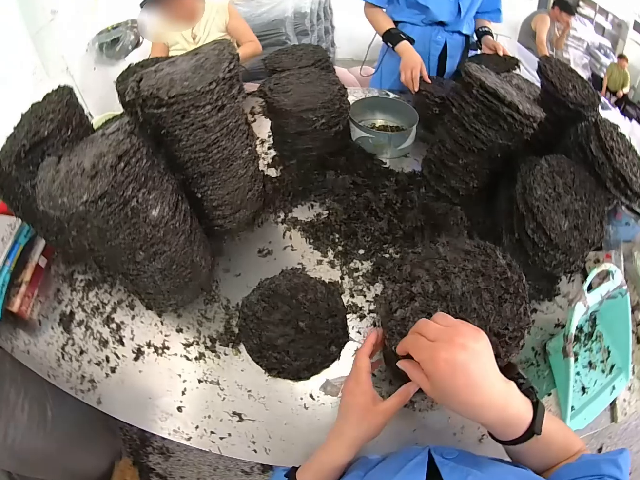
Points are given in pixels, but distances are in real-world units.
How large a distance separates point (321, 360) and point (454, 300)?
25.8 centimetres

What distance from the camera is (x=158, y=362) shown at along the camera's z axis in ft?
1.677

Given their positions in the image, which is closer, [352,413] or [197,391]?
[352,413]

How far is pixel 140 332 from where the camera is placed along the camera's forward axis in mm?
549

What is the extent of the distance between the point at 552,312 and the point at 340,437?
549 millimetres

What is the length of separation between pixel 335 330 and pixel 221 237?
1.110 feet

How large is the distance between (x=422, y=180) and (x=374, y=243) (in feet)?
0.757

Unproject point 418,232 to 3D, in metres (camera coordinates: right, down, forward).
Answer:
(0.214, -0.017, 0.629)

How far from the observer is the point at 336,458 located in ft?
0.962

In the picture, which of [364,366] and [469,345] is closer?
[469,345]

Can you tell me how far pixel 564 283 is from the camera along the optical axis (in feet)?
1.833

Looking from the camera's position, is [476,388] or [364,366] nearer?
[476,388]

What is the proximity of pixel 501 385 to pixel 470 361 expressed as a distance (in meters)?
0.047

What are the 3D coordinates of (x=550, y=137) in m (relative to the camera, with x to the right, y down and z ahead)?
(0.700, -0.318, 0.679)

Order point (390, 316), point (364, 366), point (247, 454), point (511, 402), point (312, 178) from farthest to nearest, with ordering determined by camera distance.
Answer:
1. point (312, 178)
2. point (247, 454)
3. point (390, 316)
4. point (364, 366)
5. point (511, 402)

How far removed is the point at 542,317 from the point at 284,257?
589 millimetres

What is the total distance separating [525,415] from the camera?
215 mm

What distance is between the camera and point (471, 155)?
576 mm

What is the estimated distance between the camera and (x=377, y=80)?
111.2 cm

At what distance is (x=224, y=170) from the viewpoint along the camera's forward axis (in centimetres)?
55.0

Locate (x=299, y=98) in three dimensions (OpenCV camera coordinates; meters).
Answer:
(-0.047, -0.332, 0.651)

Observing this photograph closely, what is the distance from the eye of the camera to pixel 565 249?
390mm

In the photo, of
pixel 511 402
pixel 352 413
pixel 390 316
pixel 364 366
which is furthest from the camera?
pixel 390 316
